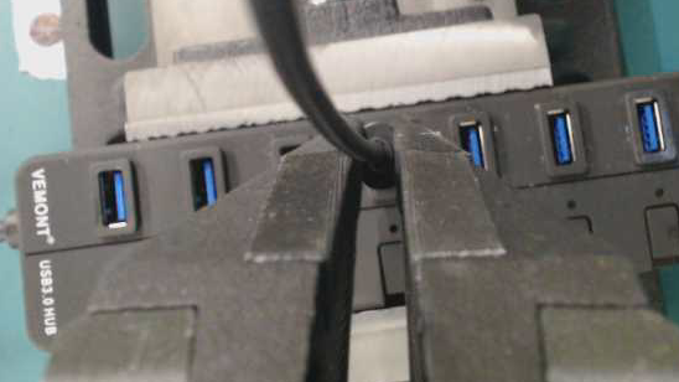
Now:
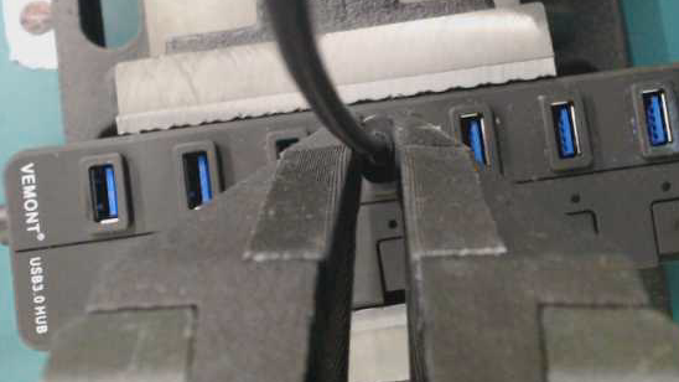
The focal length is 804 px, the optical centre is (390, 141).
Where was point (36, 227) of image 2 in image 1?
[46, 231]
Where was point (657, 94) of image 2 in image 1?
[650, 104]
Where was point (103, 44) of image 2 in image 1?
[110, 54]
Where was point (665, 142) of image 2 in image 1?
[659, 149]
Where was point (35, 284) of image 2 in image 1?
[44, 286]
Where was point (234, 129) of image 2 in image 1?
[240, 136]
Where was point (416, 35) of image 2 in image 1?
[417, 46]
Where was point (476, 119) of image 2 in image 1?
[474, 127]
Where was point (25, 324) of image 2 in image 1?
[34, 325]
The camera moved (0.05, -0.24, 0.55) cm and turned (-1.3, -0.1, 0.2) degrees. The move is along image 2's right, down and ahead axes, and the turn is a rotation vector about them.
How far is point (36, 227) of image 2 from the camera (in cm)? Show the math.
In image 1: (46, 231)
Lens distortion: small
Corrected for the turn = (46, 231) rotated by (1.3, 0.1, -0.2) degrees = (49, 214)
Shift in x = 49 - 36 = 13 px
Pixels from centre = 49 - 390 = -341 px
Depth = (focal length * move right - pixels from centre * move ahead) / shift = (804 * 0.05 - (-341) * 0.55) / 13 = (40.2 - (-187.55)) / 13 = 227.75 / 13 = 17.5 cm
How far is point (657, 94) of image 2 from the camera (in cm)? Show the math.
In image 1: (650, 104)
Lens distortion: small
Corrected for the turn = (650, 104) rotated by (1.3, 0.1, -0.2) degrees = (652, 85)
Shift in y = 85 - 94 = -9 px, too small to triangulate
Depth by eye ~ 18.3 cm
